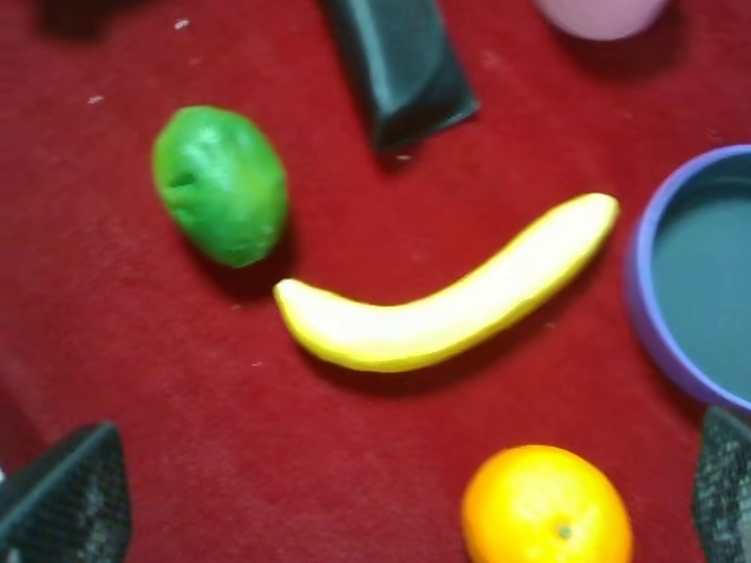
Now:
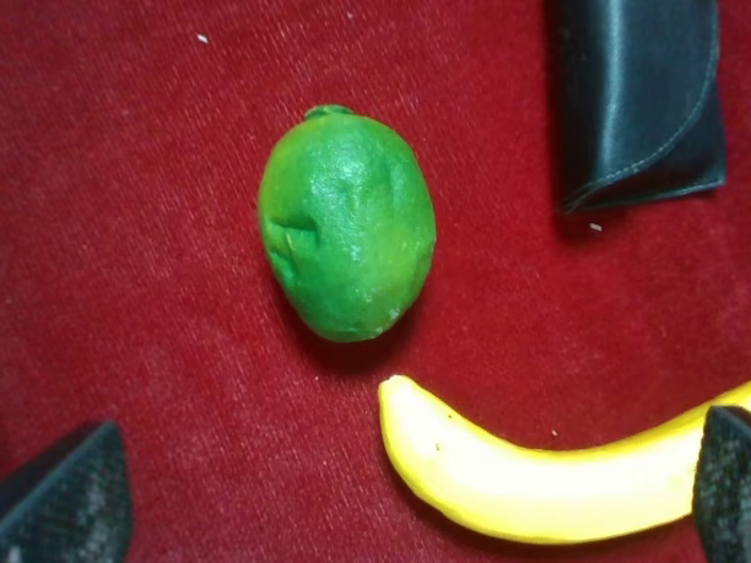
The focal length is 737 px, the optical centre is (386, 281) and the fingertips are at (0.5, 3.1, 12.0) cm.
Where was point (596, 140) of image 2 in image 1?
[372, 88]
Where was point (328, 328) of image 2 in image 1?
[224, 249]
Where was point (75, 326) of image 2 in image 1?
[51, 314]
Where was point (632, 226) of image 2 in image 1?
[428, 151]
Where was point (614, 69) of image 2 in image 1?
[368, 39]
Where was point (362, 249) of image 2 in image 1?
[228, 183]
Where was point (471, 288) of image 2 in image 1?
[331, 220]
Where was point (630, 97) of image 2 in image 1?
[386, 57]
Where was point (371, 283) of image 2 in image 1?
[242, 206]
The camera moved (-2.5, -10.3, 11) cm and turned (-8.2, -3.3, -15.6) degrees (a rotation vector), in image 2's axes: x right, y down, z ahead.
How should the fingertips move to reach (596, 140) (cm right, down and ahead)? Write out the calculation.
Match in image 1: (372, 88)
Lens distortion: small
Corrected for the turn = (372, 88) rotated by (8.2, 3.3, 15.6) degrees = (484, -20)
Disparity in y = -20 - 140 = -160 px
Pixels from centre = -20 - 281 = -301 px
Depth = (focal length * move down - pixels from centre * move ahead) / disparity = (737 * (-10.3) - (-301) * 11) / (-160) = (-7591.1 - (-3311)) / (-160) = -4280.1 / (-160) = 26.8 cm
Right of the camera = (x - centre x) * depth / focal length = (596 - 386) * 26.8 / 737 = 7.6 cm
Down from the camera = (y - centre y) * depth / focal length = (140 - 281) * 26.8 / 737 = -5.1 cm
From the fingertips = (right, down, depth) - fingertips = (7.6, -5.1, 26.8) - (0.5, 3.1, 12.0) = (7.1, -8.2, 14.8) cm
Between the fingers? no
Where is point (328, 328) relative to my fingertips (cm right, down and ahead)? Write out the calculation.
Match in image 1: (224, 249)
Lens distortion: small
Corrected for the turn = (224, 249) rotated by (8.2, 3.3, 15.6) degrees = (294, 107)
Disparity in y = 107 - 328 = -221 px
Pixels from centre = 107 - 281 = -174 px
Depth = (focal length * move down - pixels from centre * move ahead) / disparity = (737 * (-10.3) - (-174) * 11) / (-221) = (-7591.1 - (-1914)) / (-221) = -5677.1 / (-221) = 25.7 cm
Right of the camera = (x - centre x) * depth / focal length = (328 - 386) * 25.7 / 737 = -2.0 cm
Down from the camera = (y - centre y) * depth / focal length = (328 - 281) * 25.7 / 737 = 1.6 cm
From the fingertips = (right, down, depth) - fingertips = (-2.0, 1.6, 25.7) - (0.5, 3.1, 12.0) = (-2.5, -1.5, 13.7) cm
Between the fingers? no
